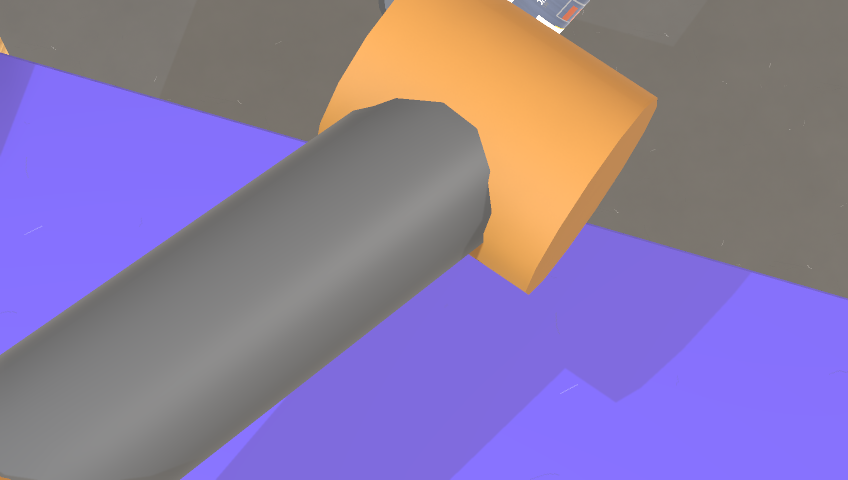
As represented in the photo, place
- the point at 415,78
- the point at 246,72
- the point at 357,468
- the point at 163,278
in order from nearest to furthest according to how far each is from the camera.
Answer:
the point at 163,278
the point at 415,78
the point at 357,468
the point at 246,72

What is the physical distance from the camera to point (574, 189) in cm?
79.9

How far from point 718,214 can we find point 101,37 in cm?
67.3

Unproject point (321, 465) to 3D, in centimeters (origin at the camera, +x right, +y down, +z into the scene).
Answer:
(-6.9, 15.2, 129.3)

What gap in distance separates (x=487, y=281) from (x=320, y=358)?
56.9 centimetres

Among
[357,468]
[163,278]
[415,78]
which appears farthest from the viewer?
[357,468]

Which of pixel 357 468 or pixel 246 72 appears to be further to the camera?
pixel 246 72

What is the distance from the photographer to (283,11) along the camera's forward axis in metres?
2.040

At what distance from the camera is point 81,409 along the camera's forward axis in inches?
27.45

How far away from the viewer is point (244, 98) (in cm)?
201.1

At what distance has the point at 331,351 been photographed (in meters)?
0.773

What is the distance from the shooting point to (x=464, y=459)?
1.296 metres

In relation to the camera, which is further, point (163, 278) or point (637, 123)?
point (637, 123)

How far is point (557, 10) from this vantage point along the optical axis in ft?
3.573

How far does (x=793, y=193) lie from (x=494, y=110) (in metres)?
1.240

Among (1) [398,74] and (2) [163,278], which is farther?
(1) [398,74]

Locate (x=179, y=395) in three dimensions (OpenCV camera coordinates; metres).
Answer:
(-0.091, 0.058, 0.717)

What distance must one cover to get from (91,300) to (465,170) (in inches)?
6.55

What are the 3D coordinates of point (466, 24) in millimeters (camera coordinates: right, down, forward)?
(18, -92, 819)

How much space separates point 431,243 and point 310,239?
59 millimetres

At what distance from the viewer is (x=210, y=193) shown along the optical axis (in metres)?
1.345

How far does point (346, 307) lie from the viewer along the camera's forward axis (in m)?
0.766

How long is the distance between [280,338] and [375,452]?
0.562 meters
